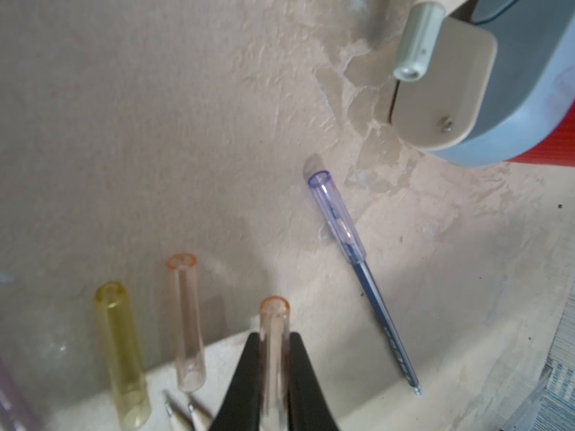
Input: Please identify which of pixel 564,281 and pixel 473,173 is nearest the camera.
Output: pixel 473,173
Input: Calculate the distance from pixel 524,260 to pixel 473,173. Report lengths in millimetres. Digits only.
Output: 170
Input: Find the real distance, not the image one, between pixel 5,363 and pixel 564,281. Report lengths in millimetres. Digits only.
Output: 583
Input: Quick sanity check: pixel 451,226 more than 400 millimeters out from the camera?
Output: no
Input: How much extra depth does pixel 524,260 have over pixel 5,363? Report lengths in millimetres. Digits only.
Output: 200
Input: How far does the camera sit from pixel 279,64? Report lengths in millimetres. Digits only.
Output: 82
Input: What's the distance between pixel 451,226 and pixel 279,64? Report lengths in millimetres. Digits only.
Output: 154
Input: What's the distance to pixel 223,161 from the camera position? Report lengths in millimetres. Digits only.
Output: 81
